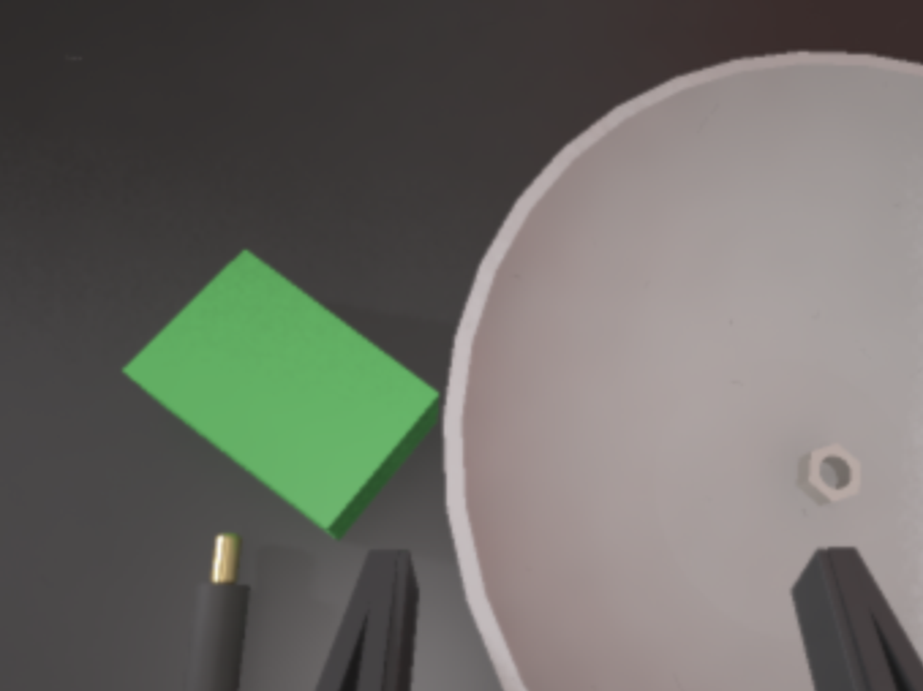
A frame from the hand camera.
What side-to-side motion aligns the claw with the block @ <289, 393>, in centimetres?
left 6.4
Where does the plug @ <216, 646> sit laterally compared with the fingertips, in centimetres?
left 7.8
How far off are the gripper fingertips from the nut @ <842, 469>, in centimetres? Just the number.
8.9
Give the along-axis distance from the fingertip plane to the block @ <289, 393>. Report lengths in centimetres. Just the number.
4.5
